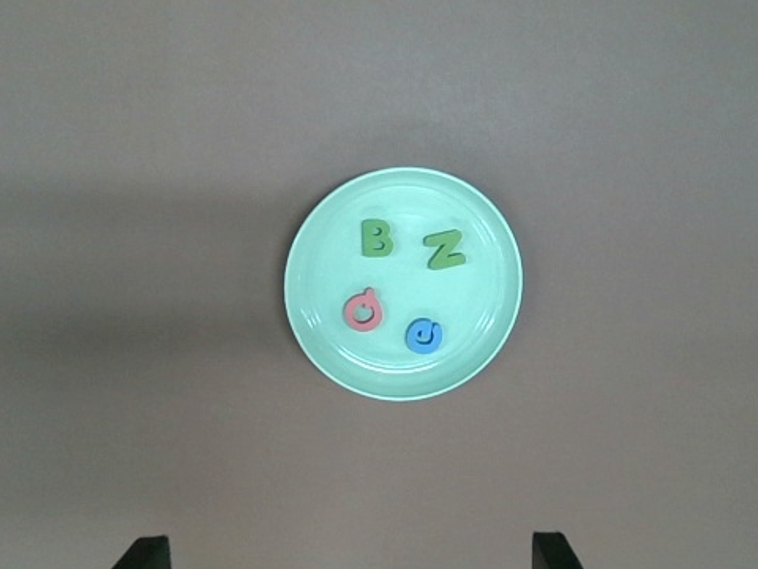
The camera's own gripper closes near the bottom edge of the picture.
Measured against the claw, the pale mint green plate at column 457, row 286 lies right.
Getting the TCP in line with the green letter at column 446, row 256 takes 6.0 cm to the right and 7.3 cm up.
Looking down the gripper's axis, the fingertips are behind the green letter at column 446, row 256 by 36.7 cm.
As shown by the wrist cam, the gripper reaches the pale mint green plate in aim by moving up.
